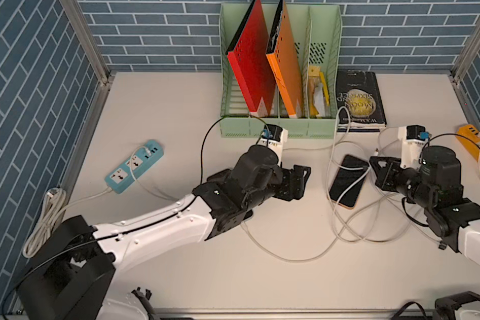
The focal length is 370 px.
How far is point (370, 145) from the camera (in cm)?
107.6
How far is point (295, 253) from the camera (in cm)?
86.4
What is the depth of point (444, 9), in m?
1.089
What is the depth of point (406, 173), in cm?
75.3
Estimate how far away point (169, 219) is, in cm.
53.1
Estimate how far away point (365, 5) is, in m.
1.075
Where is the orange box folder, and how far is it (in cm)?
(282, 54), 91.1 cm
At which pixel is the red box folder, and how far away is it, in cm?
(250, 58), 86.0 cm
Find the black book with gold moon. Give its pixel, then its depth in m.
(357, 92), 1.152 m
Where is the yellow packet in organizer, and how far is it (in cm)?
(318, 94), 111.9 cm
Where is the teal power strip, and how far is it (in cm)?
(120, 177), 95.5 cm
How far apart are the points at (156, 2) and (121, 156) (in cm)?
44.6
